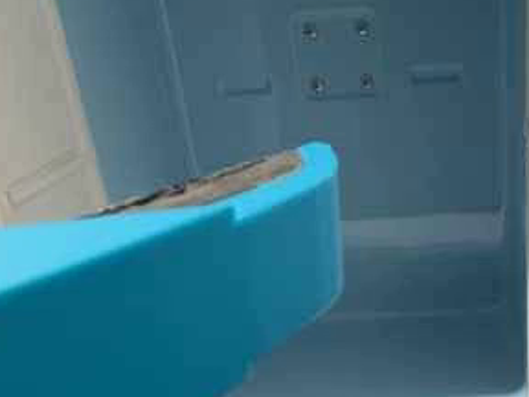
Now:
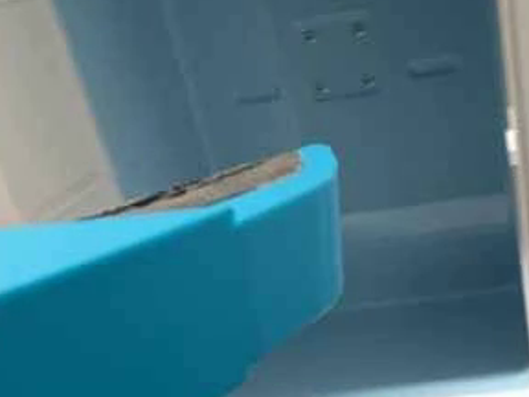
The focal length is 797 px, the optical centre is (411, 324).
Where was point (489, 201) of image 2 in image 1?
[481, 218]
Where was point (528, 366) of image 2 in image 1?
[521, 389]
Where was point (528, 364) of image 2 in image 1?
[521, 388]
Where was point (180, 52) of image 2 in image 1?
[169, 35]
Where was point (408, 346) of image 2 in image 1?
[392, 362]
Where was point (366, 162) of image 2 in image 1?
[357, 167]
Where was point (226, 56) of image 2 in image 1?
[218, 43]
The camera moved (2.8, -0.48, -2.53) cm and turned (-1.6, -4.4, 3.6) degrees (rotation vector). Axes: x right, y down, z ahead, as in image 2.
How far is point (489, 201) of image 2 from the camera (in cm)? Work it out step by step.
Same point in image 1: (481, 218)
Lens distortion: small
Without the rotation = (481, 218) rotated by (1.6, 4.4, -3.6) degrees = (536, 188)
Disparity in x = 536 − 489 = 47 px
Pixels from centre = 536 − 411 = 125 px
Depth = (focal length × move right − pixels from centre × move ahead) / disparity = (797 × 2.8 − 125 × (-2.53)) / 47 = (2231.6 − (-316.25)) / 47 = 2547.85 / 47 = 54.2 cm
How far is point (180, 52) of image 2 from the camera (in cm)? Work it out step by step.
Same point in image 1: (169, 35)
Lens distortion: small
Without the rotation = (169, 35) rotated by (1.6, 4.4, -3.6) degrees = (214, 30)
Disparity in x = 214 − 180 = 34 px
Pixels from centre = 214 − 411 = -197 px
Depth = (focal length × move right − pixels from centre × move ahead) / disparity = (797 × 2.8 − (-197) × (-2.53)) / 34 = (2231.6 − 498.41) / 34 = 1733.19 / 34 = 51.0 cm
